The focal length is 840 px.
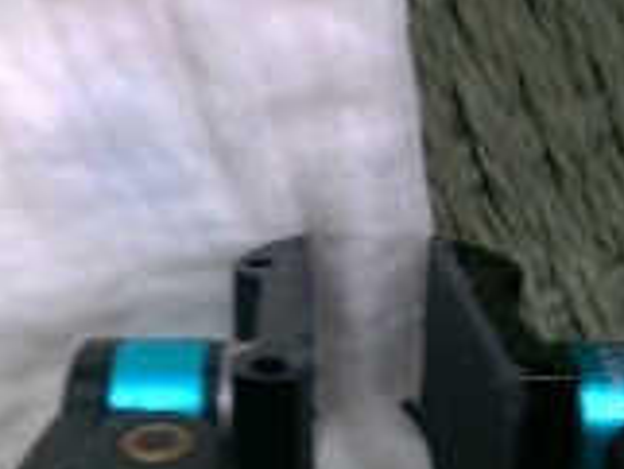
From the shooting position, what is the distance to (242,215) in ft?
0.331

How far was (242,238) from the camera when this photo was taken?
0.325 feet

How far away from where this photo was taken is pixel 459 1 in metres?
0.118

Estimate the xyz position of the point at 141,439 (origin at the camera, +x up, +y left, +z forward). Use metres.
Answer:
(-0.017, 0.015, 0.070)

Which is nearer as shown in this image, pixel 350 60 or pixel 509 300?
pixel 509 300

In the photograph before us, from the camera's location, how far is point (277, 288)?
89 millimetres

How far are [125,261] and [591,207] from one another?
0.227 ft

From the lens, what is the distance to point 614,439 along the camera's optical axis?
7.2cm

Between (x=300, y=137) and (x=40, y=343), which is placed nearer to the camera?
(x=40, y=343)

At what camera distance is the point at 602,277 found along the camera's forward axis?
5.06 inches

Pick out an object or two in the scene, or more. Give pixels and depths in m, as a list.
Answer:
- cloth (48, 98): 0.111 m

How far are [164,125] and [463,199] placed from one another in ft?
0.144

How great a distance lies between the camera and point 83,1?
0.111m

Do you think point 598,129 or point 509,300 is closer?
point 509,300

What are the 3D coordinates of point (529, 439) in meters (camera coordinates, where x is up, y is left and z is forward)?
(-0.019, -0.020, 0.076)

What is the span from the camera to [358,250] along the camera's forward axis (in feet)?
0.335

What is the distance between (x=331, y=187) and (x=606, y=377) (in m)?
0.044

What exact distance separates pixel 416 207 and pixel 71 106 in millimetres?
48
